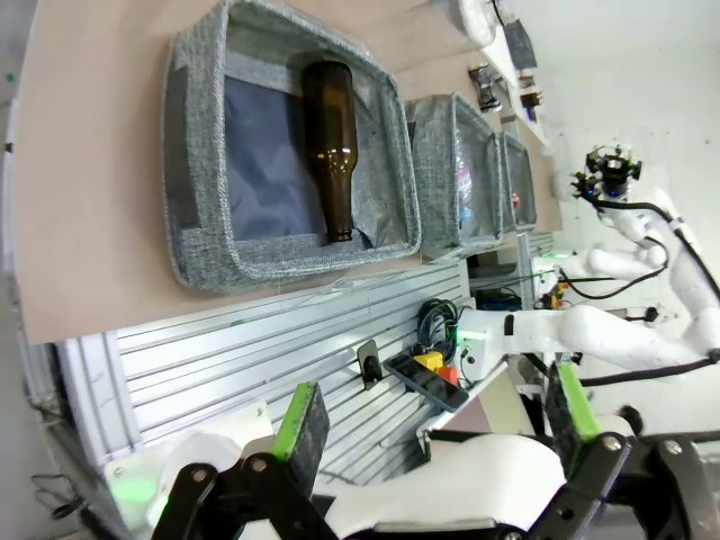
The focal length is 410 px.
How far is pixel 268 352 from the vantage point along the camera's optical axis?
552 mm

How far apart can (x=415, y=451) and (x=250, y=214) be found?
2.307 ft

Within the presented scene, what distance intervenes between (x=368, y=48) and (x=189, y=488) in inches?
22.54

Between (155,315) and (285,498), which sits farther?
(155,315)

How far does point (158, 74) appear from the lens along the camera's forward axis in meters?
0.284

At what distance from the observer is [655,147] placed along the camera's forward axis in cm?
243.7

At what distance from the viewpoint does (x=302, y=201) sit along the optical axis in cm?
41.3

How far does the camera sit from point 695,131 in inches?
86.22

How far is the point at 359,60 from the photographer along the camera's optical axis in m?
0.396

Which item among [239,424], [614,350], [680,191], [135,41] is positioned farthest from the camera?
[680,191]

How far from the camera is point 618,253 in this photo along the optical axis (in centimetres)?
180.2

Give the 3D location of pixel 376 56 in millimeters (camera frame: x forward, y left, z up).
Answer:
(497, -21, 297)

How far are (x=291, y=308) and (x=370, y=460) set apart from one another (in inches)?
13.62

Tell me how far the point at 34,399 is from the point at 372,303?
823mm

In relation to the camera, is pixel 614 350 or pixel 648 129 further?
pixel 648 129

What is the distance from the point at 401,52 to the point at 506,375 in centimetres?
105.3

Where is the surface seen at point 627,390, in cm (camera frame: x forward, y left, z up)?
(297.7, -236.7, -101.9)

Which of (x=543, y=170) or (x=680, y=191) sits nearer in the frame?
(x=543, y=170)

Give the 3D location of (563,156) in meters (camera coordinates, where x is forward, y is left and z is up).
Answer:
(2.909, -1.630, 0.960)

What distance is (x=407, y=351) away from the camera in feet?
2.809

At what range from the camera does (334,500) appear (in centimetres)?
31.0

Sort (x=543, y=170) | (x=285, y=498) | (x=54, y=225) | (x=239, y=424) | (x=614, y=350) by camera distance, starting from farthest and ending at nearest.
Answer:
(x=543, y=170) > (x=614, y=350) > (x=239, y=424) > (x=54, y=225) > (x=285, y=498)

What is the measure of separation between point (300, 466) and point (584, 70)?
11.564 ft
